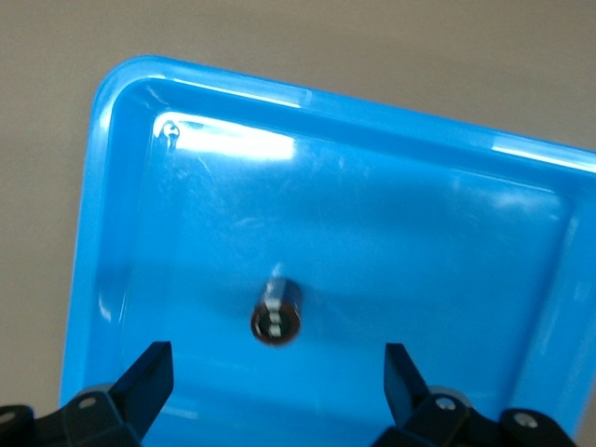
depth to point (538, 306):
25 cm
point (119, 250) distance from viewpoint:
24 cm
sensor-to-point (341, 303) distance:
25 cm
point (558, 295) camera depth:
24 cm
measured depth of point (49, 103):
23 cm
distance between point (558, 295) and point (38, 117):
36 cm
